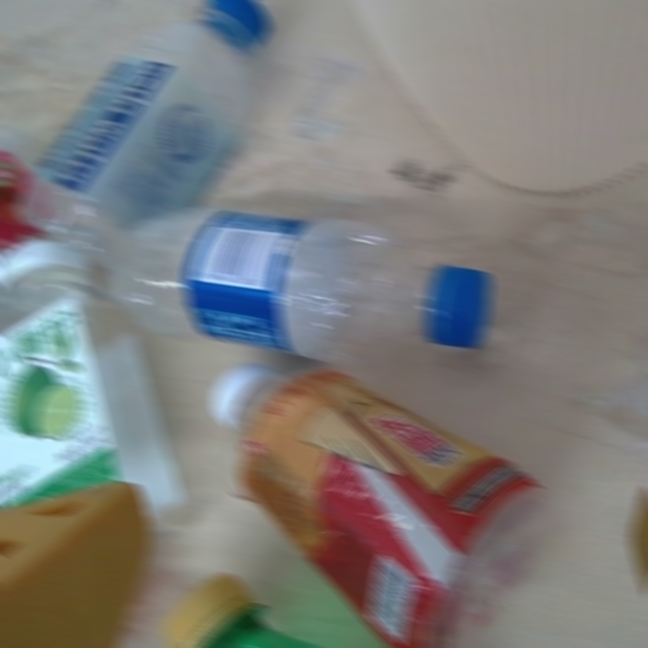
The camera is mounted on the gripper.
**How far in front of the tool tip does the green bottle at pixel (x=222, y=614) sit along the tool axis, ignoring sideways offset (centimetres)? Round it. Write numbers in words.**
five centimetres

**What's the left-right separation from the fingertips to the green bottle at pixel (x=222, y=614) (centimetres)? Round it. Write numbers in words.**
six centimetres to the left

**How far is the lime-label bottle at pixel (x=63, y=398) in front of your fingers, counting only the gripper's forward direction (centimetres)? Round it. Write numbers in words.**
twelve centimetres

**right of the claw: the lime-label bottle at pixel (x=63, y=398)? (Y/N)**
N

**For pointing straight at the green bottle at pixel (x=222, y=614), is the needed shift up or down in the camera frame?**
down

